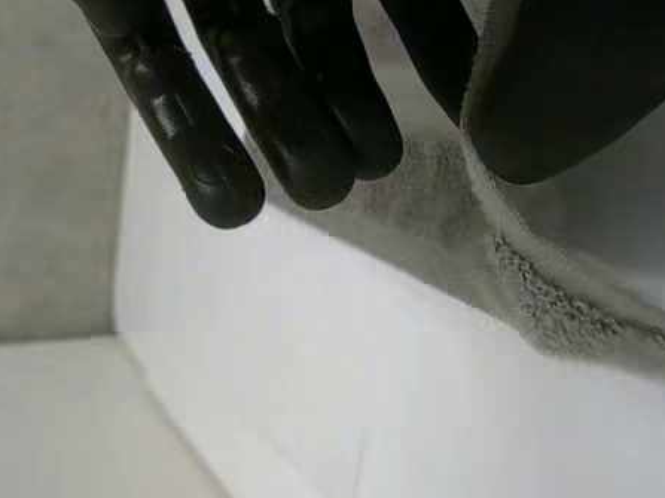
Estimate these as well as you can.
### Let me know the depth of the spot at (435, 287).
1: 0.579 meters
2: 0.272 meters
3: 0.396 meters
4: 0.845 meters
2

### What distance is the spot at (116, 436) from the camera at?
1: 0.863 meters
2: 0.561 meters
2

### Between the spot at (341, 341) and the spot at (104, 173), how far is it?
1: 1.748 meters
2: 0.954 meters
3: 0.521 meters
3

### How far is the spot at (411, 278) from where the picture was taken?
1: 0.078 meters
2: 0.121 meters
3: 0.186 meters
4: 0.286 meters
4

### The spot at (104, 173) or the spot at (148, 390): which one is nearer the camera?
1: the spot at (104, 173)
2: the spot at (148, 390)
2

